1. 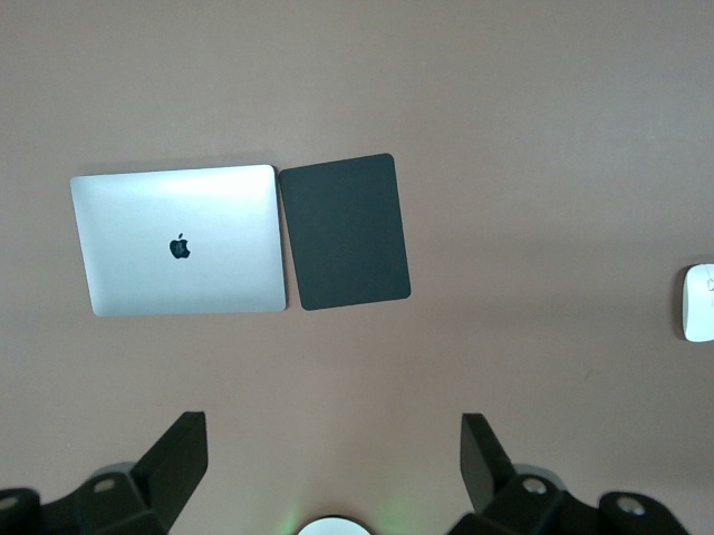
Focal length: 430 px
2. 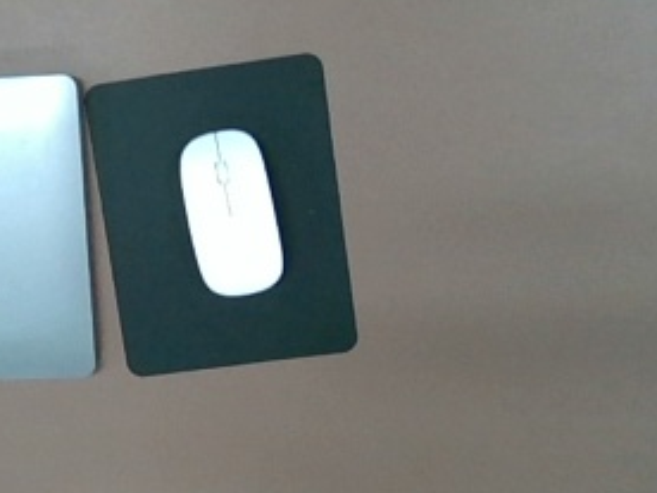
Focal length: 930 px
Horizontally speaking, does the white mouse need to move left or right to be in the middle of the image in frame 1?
left

